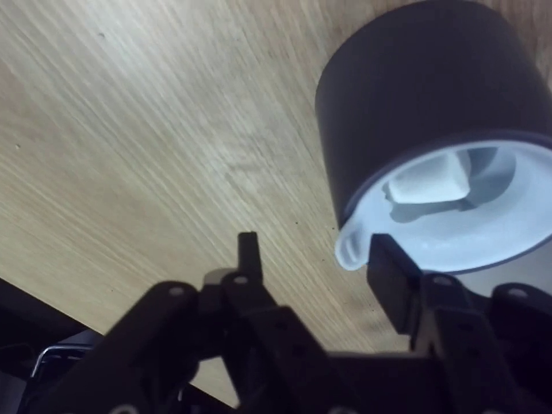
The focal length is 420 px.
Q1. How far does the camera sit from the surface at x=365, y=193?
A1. approximately 6.2 inches

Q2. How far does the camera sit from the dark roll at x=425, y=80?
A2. approximately 6.3 inches

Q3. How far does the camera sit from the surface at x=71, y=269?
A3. approximately 13.9 inches

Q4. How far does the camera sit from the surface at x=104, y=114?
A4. approximately 9.0 inches

